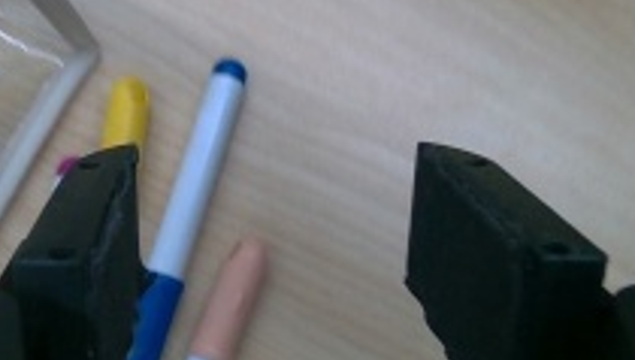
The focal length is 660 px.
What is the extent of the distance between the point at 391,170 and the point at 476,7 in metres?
0.084

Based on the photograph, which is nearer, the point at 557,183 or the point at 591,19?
the point at 557,183

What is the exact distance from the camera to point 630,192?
11.15 inches

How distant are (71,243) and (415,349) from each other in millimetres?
202

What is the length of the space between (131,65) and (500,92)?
15.4 centimetres

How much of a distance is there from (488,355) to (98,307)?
0.152 ft

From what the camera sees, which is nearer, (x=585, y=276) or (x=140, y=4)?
(x=585, y=276)

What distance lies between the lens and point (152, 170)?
256 mm

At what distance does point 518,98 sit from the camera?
286 mm

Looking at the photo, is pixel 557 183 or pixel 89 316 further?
pixel 557 183

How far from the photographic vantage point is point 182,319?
9.63 inches

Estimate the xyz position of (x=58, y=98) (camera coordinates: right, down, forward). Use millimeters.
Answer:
(-104, -33, 251)

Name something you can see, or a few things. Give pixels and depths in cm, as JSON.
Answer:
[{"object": "peach-capped marker", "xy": [225, 316], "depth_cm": 23.7}, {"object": "yellow cap", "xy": [128, 107], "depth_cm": 24.5}, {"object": "blue-capped marker", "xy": [195, 195], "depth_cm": 24.4}]

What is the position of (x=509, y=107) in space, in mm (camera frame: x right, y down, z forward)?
(78, -30, 285)

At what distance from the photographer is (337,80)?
0.277 m

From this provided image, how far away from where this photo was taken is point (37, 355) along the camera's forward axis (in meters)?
0.070

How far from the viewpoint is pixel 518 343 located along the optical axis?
0.256 ft

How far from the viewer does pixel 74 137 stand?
9.99 inches
